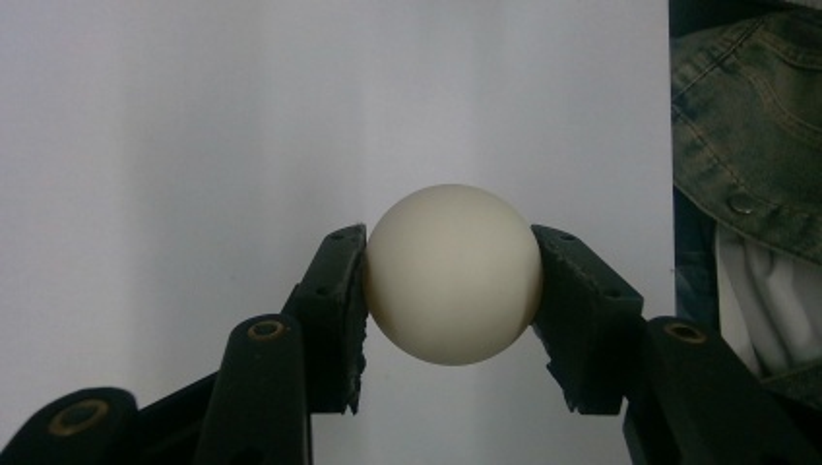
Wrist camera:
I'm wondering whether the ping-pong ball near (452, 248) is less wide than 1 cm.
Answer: nope
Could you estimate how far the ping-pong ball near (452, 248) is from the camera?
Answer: roughly 7.6 cm
